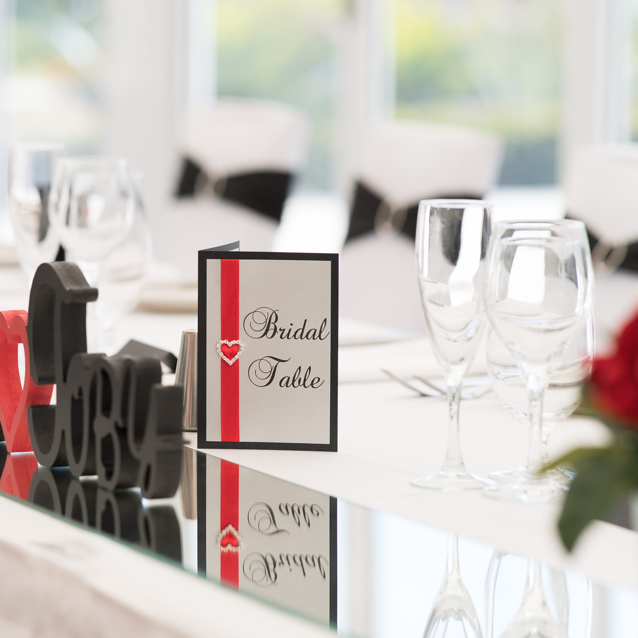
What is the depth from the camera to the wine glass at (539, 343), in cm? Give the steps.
Edges: (539, 220), (535, 501)
Actual size across the line of sight ≈ 20.1 cm
Size in pixels = √((539 − 535)² + (501 − 220)²) = 281 px
Focal length ≈ 3010 px
Distance = focal length × actual size ÷ size in pixels = 3010 × 20.1 ÷ 281 = 215.3 cm
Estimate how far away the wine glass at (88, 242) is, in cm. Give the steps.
Edges: (95, 157), (95, 350)
Actual size across the line of sight ≈ 17.5 cm
Size in pixels = 350 − 157 = 193 px
Distance = focal length × actual size ÷ size in pixels = 3010 × 17.5 ÷ 193 = 272.9 cm
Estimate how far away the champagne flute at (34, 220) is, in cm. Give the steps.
Edges: (34, 143), (30, 281)
Actual size across the line of sight ≈ 13.3 cm
Size in pixels = √((34 − 30)² + (281 − 143)²) = 138 px
Distance = focal length × actual size ÷ size in pixels = 3010 × 13.3 ÷ 138 = 290.1 cm
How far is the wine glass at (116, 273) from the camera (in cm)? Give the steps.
Edges: (141, 183), (89, 347)
Actual size across the line of sight ≈ 15.6 cm
Size in pixels = √((141 − 89)² + (347 − 183)²) = 172 px
Distance = focal length × actual size ÷ size in pixels = 3010 × 15.6 ÷ 172 = 273.0 cm
